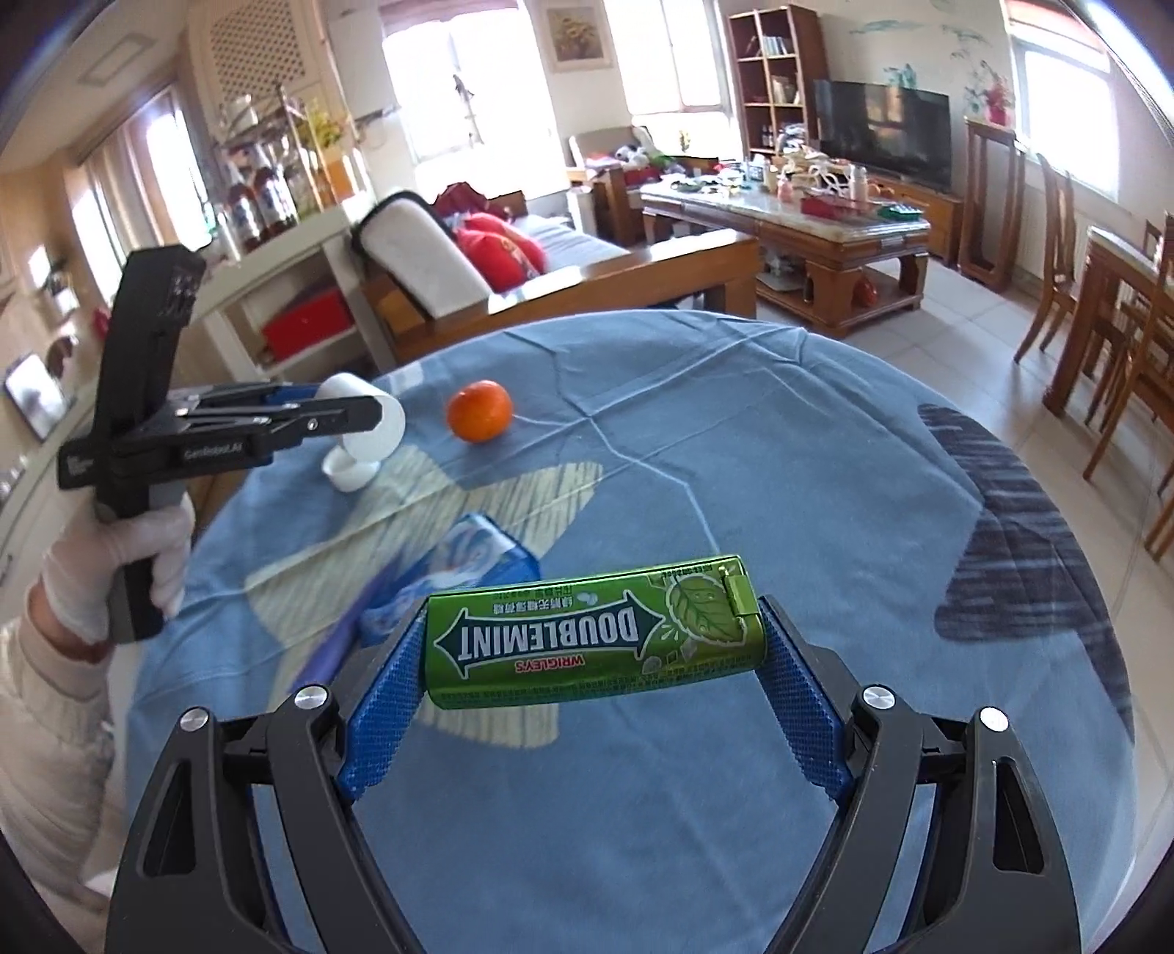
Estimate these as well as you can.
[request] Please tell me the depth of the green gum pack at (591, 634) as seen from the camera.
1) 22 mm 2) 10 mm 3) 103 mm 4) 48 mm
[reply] 3)
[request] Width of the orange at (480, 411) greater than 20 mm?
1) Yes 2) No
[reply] 1)
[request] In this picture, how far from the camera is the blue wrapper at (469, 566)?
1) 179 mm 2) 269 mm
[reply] 1)
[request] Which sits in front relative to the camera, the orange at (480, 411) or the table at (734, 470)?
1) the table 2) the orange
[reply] 1)
